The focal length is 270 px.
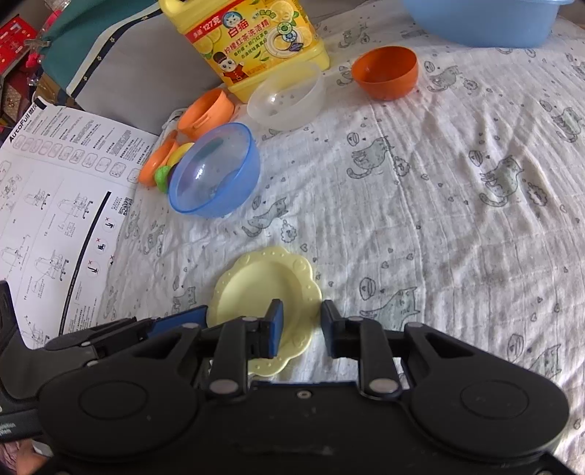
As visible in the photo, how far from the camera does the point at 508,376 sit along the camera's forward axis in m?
0.048

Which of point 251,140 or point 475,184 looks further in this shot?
point 251,140

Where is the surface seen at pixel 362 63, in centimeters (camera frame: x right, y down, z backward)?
(5.9, -17.8, -22.5)

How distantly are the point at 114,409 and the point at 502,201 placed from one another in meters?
0.209

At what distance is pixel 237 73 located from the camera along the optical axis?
30.7cm

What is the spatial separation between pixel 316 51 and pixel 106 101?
570 mm

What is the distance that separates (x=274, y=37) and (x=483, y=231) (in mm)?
304

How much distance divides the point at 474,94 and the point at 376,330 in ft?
0.762

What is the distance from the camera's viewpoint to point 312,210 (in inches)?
8.39

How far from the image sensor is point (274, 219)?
8.83 inches

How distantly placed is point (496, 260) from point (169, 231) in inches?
13.04

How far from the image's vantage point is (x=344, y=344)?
98 mm

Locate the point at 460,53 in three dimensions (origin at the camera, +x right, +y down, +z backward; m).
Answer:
(0.173, -0.207, -0.207)

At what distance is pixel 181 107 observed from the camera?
1.701 feet

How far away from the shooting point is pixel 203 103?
0.387 meters

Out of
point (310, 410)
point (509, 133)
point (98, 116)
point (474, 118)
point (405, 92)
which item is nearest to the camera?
point (310, 410)

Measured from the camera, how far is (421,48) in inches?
9.31

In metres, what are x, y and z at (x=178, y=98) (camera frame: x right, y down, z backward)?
(-0.279, -0.319, -0.500)

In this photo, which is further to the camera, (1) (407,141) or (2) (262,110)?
(2) (262,110)

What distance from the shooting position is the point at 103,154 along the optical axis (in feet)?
1.597

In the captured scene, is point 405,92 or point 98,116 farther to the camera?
point 98,116

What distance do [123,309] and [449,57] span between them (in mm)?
501

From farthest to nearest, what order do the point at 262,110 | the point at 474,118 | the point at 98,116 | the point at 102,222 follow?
1. the point at 98,116
2. the point at 102,222
3. the point at 262,110
4. the point at 474,118
